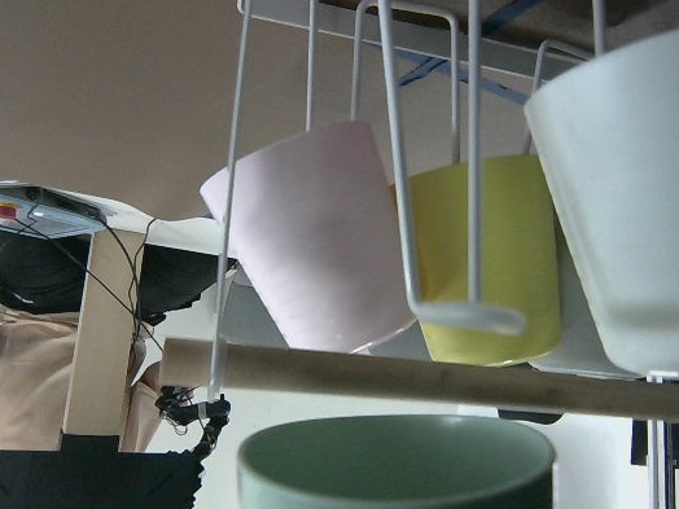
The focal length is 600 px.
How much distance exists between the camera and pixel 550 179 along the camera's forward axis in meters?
0.176

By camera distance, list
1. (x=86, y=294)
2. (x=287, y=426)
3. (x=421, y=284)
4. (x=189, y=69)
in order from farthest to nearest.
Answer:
1. (x=86, y=294)
2. (x=189, y=69)
3. (x=421, y=284)
4. (x=287, y=426)

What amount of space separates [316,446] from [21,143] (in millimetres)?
423

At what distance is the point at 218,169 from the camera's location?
50.8 centimetres

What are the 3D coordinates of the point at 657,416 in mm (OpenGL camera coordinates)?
(110, -56, -205)

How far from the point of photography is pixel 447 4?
27.3 centimetres

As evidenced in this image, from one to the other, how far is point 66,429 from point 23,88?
0.919 m

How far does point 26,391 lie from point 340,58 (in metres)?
1.507

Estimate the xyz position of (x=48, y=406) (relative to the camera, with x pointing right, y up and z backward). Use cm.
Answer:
(-73.7, -38.5, -153.2)

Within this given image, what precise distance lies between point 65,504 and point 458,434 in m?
1.138

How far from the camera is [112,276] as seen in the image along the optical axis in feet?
3.929

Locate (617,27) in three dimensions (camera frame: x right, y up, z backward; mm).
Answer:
(129, 105, -280)

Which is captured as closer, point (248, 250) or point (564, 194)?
point (564, 194)

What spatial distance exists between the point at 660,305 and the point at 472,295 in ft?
0.151

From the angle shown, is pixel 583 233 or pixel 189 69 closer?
pixel 583 233

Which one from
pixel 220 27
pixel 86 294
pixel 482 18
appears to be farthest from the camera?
pixel 86 294

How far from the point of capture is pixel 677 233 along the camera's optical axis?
0.144m

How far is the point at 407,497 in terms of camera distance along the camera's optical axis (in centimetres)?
16.6

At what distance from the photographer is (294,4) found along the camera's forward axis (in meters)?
0.271

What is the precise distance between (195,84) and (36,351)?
1401mm

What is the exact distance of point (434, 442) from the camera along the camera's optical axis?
170 millimetres

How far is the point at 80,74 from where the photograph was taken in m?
0.363

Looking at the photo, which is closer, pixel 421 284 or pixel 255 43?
pixel 421 284
